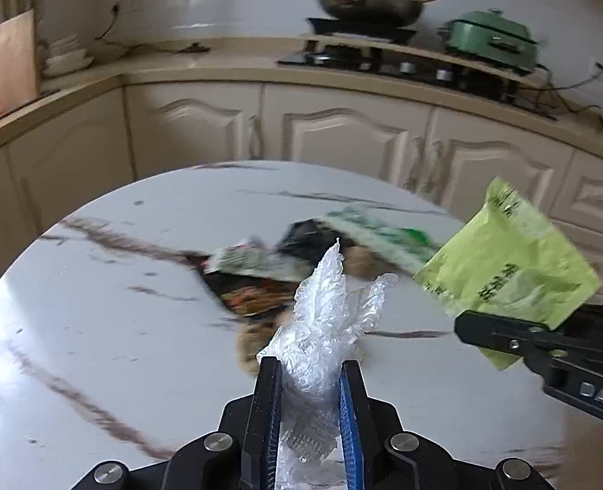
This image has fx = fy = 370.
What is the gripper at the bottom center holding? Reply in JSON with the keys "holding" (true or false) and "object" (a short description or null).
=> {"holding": true, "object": "crumpled clear plastic"}
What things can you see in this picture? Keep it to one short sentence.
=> A round table with wrappers and other litter on it, two black grippers, clear plastic, a yellow-green packet, cabinets, a counter, a stove and cookware.
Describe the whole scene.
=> In a kitchen, a round white table with brown veins has a pile of wrappers and other litter in the middle. A gripper in front holds crumpled clear plastic, and another black gripper on the right has a yellow-green packet with dark print. Behind the table are cream cabinets and a counter with a stove and cookware.
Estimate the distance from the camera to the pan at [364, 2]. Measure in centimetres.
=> Close to 81.6cm.
